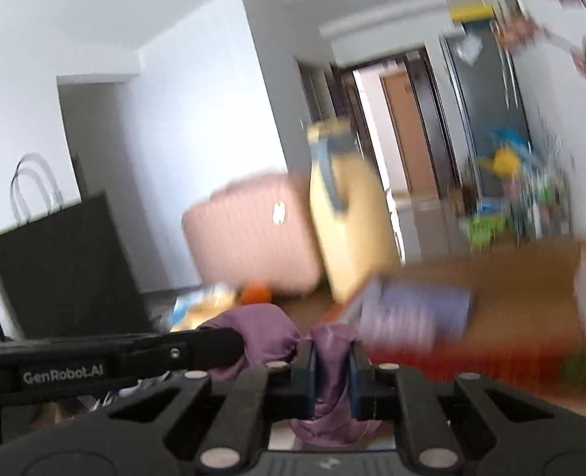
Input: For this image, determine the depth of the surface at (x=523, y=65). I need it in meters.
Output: Approx. 2.090 meters
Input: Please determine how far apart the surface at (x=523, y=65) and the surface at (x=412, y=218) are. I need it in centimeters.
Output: Approx. 250.5 centimeters
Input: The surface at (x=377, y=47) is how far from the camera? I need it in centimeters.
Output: Approx. 433.4 centimeters
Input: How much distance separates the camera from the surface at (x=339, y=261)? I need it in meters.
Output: Approx. 0.658 meters
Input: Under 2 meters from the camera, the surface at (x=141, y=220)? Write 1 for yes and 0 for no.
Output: 0
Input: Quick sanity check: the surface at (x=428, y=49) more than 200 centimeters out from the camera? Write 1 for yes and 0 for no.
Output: 1
